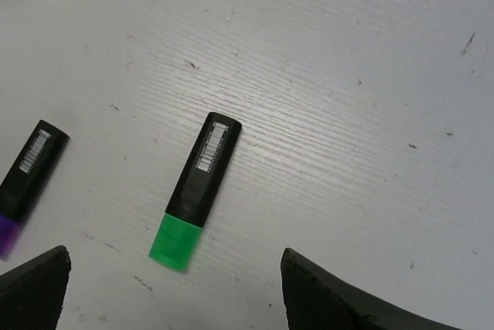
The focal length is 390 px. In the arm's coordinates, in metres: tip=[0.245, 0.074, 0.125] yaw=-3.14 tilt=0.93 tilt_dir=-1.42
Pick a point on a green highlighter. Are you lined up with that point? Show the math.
Green highlighter: pixel (191, 202)
Where the gripper would land if it went straight down: (213, 243)
Gap right in the picture ≈ -0.012 m
Gap up in the picture ≈ 0.026 m
Picture right, in the arm's axes = (cos(yaw), sin(yaw)) = (cos(-3.14), sin(-3.14)) = (-1.000, -0.002)
Picture up, in the arm's axes = (-sin(yaw), cos(yaw)) = (0.002, -1.000)
Move = gap right × picture right + gap up × picture up = -0.012 × (-1.000, -0.002) + 0.026 × (0.002, -1.000) = (0.012, -0.026) m
Goal = tip + move = (0.245, 0.074) + (0.012, -0.026) = (0.257, 0.048) m
Length of the move = √(0.012² + (-0.026)²) = 0.029 m
Lined up (within 0.02 m)? 0.029 ≥ 0.02, so no
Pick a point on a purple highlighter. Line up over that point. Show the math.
Purple highlighter: pixel (13, 202)
Where the gripper would land if it went straight down: (213, 243)
Gap right in the picture ≈ -0.141 m
Gap up in the picture ≈ 0.026 m
Picture right, in the arm's axes = (cos(yaw), sin(yaw)) = (cos(-3.14), sin(-3.14)) = (-1.000, -0.002)
Picture up, in the arm's axes = (-sin(yaw), cos(yaw)) = (0.002, -1.000)
Move = gap right × picture right + gap up × picture up = -0.141 × (-1.000, -0.002) + 0.026 × (0.002, -1.000) = (0.141, -0.026) m
Goal = tip + move = (0.245, 0.074) + (0.141, -0.026) = (0.386, 0.048) m
Length of the move = √(0.141² + (-0.026)²) = 0.143 m
Already lined up (within 0.02 m)? 0.143 ≥ 0.02, so no
